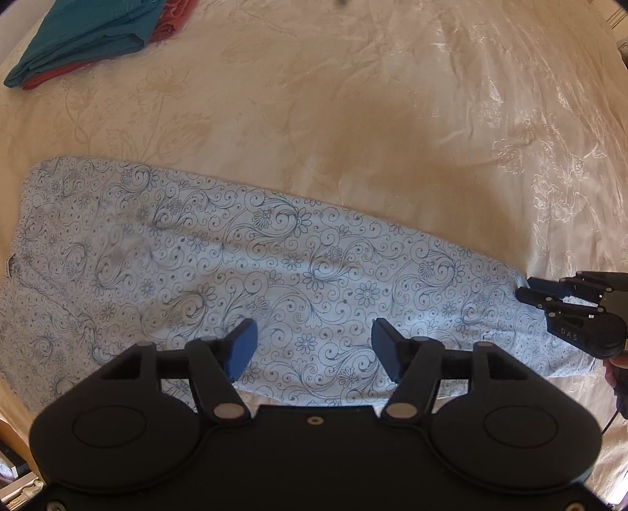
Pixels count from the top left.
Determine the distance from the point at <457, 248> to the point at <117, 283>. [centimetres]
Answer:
32.9 centimetres
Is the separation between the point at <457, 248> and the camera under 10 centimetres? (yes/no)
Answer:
no
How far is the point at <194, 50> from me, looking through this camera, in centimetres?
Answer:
26.4 centimetres
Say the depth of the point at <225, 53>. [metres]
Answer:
0.265 metres
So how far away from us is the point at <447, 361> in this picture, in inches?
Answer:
3.4 inches
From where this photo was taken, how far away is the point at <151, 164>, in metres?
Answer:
0.244 metres
